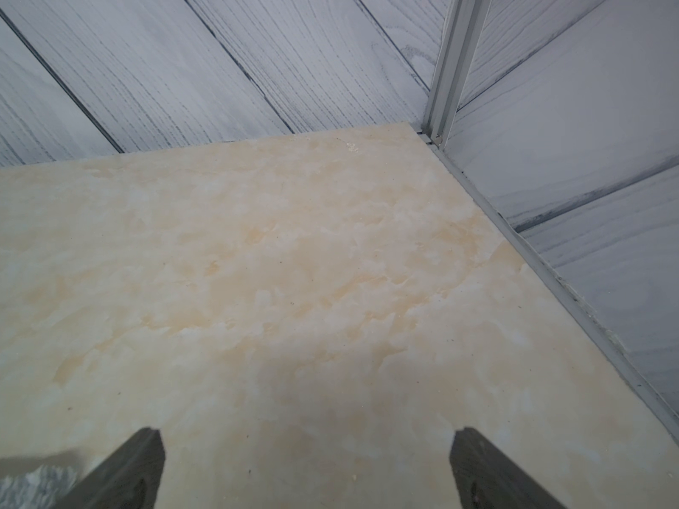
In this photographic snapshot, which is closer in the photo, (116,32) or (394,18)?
(116,32)

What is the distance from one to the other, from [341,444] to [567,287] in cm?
27.2

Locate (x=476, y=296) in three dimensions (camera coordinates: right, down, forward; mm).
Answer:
(103, 31, 227)

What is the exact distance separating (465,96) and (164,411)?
45.0 cm

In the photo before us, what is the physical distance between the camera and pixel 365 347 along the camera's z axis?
0.631ft

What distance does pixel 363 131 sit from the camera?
39.2 centimetres

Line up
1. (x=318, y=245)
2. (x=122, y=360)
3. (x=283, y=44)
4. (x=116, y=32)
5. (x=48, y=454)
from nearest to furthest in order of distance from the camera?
(x=48, y=454) → (x=122, y=360) → (x=318, y=245) → (x=116, y=32) → (x=283, y=44)

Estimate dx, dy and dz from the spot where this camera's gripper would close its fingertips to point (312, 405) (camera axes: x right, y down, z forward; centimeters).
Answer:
(-0.9, 2.9, 7.3)

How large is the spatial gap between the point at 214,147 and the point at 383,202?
8.66 inches

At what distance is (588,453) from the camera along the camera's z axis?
6.37 inches

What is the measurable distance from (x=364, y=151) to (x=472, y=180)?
0.155 metres

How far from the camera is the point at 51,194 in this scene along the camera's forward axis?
28.0 centimetres

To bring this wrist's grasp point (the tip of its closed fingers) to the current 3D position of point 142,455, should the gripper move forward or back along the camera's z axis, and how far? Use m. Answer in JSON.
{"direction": "back", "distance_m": 0.018}

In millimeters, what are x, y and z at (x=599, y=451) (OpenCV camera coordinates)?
(141, 100, 163)

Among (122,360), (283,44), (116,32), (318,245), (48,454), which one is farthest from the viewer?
(283,44)

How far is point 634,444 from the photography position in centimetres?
16.7

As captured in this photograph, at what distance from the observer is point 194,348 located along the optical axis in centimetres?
18.2

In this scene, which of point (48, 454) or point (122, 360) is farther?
point (122, 360)

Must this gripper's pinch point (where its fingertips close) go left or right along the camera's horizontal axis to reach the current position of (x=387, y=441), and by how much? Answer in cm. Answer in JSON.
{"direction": "right", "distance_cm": 3.3}

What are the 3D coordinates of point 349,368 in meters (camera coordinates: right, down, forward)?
(0.005, 0.069, 0.181)

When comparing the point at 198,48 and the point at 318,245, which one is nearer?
the point at 318,245

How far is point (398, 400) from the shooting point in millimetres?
171

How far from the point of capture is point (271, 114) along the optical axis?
0.393 m

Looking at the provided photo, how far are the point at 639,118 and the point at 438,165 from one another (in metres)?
0.154

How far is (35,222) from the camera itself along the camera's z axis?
0.251 meters

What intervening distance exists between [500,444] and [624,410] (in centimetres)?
8.2

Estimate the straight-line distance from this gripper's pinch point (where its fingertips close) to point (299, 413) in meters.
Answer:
0.078
